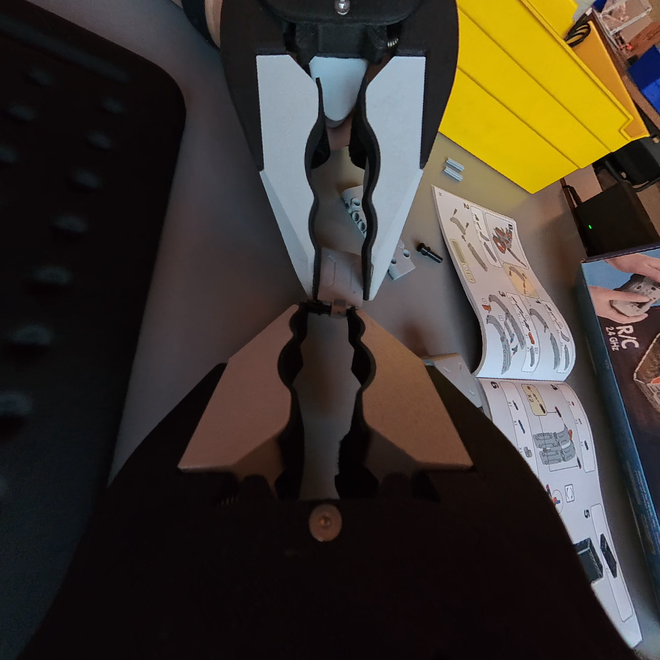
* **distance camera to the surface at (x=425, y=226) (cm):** 23.7
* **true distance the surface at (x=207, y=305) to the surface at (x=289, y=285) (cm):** 4.6
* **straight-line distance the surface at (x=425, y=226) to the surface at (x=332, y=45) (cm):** 14.8
